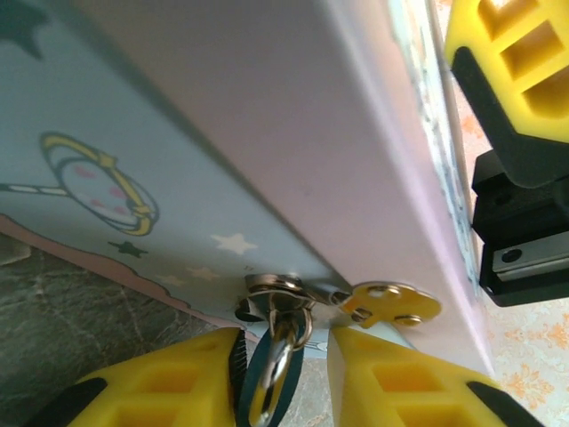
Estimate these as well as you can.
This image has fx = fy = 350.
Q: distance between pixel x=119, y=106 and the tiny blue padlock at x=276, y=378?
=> Just about 5.6 cm.
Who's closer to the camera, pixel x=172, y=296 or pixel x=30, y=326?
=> Going with pixel x=30, y=326.
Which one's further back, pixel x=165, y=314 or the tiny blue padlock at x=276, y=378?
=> Pixel x=165, y=314 is deeper.
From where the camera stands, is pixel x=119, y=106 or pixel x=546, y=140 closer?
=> I'd say pixel x=119, y=106.
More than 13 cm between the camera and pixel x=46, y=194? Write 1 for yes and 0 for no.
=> 0
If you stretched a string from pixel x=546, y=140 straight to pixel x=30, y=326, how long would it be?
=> Best guess: 11.8 cm.
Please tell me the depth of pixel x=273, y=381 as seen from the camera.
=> 6.7 cm or so.
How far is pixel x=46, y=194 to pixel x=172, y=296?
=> ~4.5 cm
